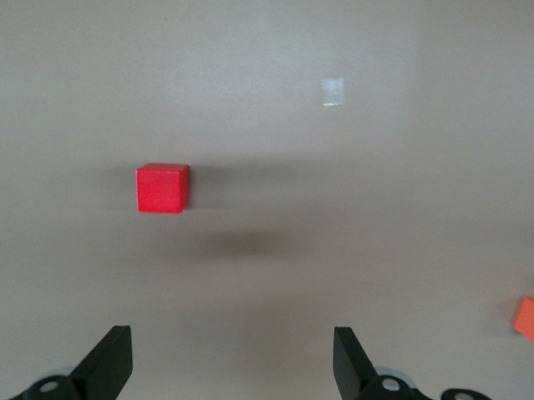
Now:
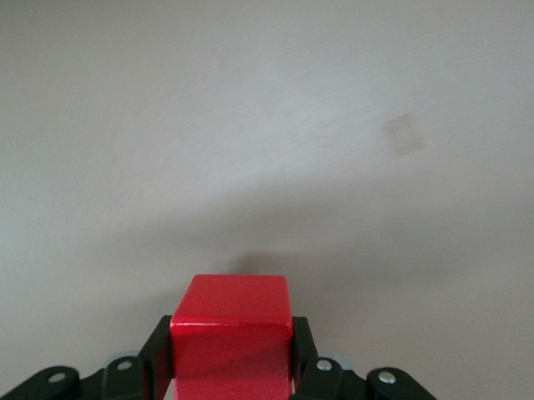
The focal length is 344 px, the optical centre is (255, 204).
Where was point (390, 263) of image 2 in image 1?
[300, 169]
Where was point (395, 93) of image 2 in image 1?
[334, 61]
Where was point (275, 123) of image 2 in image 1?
[254, 58]
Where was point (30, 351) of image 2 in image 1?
[53, 164]
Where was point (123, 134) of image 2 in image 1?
[151, 33]
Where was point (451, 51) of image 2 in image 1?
[375, 45]
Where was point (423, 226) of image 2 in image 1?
[326, 152]
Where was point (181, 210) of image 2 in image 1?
[178, 97]
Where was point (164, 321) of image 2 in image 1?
on the gripper
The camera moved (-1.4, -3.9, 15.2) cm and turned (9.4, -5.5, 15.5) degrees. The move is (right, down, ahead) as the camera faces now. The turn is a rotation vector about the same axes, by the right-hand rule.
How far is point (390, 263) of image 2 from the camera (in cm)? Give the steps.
Match in image 1: (300, 169)
Lens distortion: small
With the camera's turn undone = (300, 169) rotated by (-9.4, 5.5, -15.5) degrees = (330, 209)
Shift in x = 330 - 390 = -60 px
Pixels from centre = 330 - 255 = 75 px
Depth = (focal length × move right - pixels from centre × move ahead) / shift = (344 × (-1.4) - 75 × 15.2) / (-60) = (-481.6 - 1140) / (-60) = -1621.6 / (-60) = 27.0 cm
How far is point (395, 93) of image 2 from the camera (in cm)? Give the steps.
Match in image 1: (334, 61)
Lens distortion: small
With the camera's turn undone = (334, 61) rotated by (-9.4, 5.5, -15.5) degrees = (331, 101)
Shift in x = 331 - 395 = -64 px
Pixels from centre = 331 - 255 = 76 px
Depth = (focal length × move right - pixels from centre × move ahead) / shift = (344 × (-1.4) - 76 × 15.2) / (-64) = (-481.6 - 1155.2) / (-64) = -1636.8 / (-64) = 25.6 cm
